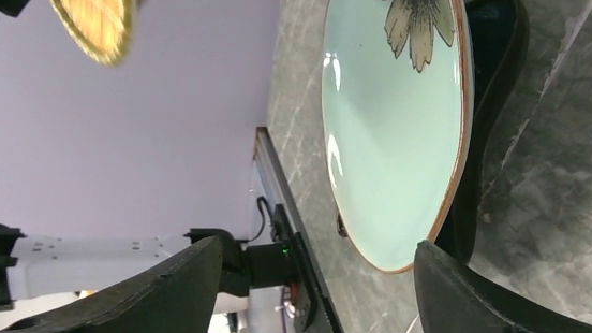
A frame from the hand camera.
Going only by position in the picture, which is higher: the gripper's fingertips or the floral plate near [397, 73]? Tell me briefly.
In the picture, the floral plate near [397, 73] appears higher than the gripper's fingertips.
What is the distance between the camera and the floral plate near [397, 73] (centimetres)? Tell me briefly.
Somewhere near 24 centimeters.
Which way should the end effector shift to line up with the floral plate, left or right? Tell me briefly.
From what I can see, right.
